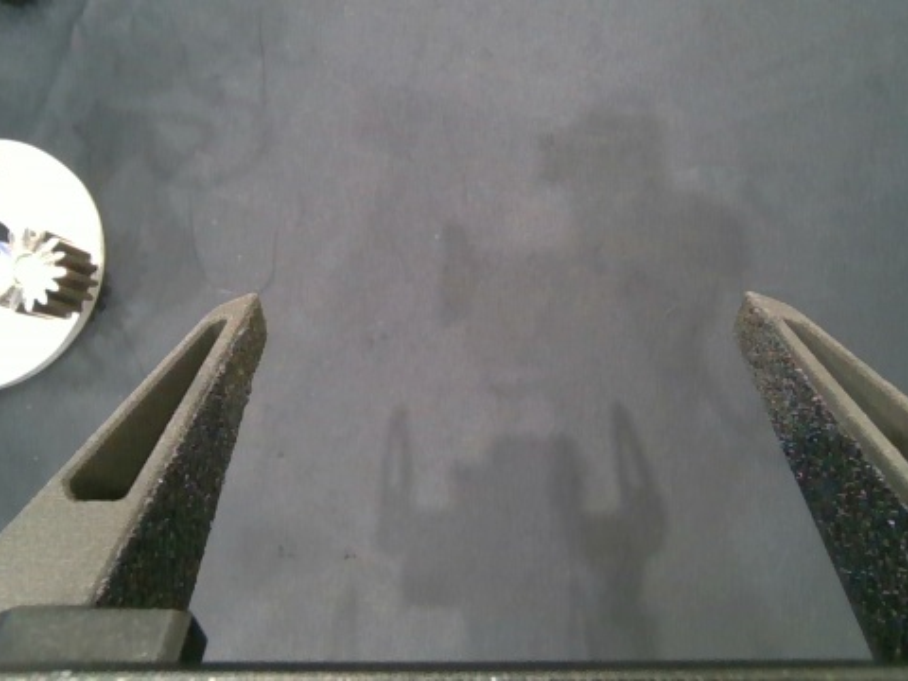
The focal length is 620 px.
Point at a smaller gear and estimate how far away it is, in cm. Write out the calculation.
Position in the image: (42, 271)
Edges: (26, 313), (55, 235)
Apparent span = √((55 - 26)² + (313 - 235)²) = 83 px
Actual span ≈ 4.0 cm
Distance = focal length × actual span / apparent span = 620 × 4.0 / 83 = 29.9 cm
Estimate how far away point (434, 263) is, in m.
0.307
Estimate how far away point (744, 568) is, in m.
0.272
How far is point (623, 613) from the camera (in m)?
0.274
